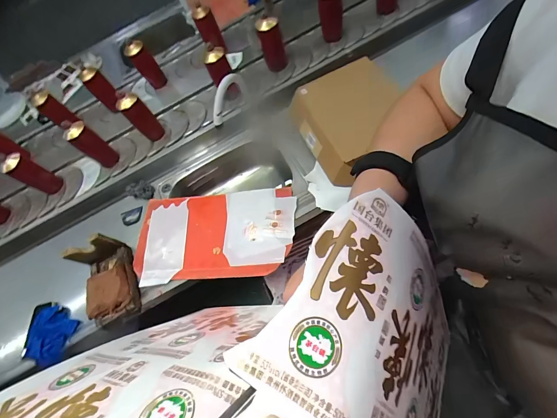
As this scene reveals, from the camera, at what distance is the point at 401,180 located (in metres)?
0.284

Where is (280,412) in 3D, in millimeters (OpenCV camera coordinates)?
(1, 120, 171)

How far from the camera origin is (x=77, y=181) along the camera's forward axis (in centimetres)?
107.9

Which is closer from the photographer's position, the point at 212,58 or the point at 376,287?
the point at 376,287

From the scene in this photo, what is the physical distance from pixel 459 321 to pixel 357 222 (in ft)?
0.789

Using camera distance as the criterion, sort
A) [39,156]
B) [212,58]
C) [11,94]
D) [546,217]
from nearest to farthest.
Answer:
1. [546,217]
2. [212,58]
3. [39,156]
4. [11,94]

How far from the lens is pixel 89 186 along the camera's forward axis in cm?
107.9

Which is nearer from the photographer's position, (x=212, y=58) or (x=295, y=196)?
(x=295, y=196)

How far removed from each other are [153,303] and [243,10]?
1.644 metres

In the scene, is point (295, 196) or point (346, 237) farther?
point (295, 196)

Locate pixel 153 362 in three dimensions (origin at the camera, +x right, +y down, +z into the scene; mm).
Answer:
(-104, 128, 242)

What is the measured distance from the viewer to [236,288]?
102.3 centimetres

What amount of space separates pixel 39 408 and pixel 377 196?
30.2 cm

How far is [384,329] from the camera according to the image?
8.06 inches

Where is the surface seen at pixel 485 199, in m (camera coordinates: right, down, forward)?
(0.140, -0.006, 0.196)

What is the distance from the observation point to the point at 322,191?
34.89 inches

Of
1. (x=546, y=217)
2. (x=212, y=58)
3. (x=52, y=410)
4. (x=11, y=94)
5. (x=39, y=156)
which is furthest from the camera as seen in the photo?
(x=11, y=94)

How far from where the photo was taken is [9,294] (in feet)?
3.385

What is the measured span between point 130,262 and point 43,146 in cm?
74.4

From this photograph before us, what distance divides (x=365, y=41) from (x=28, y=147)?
4.874 ft

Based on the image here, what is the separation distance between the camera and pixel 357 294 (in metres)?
0.199

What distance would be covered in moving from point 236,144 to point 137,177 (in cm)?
38.7

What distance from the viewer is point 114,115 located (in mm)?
1203
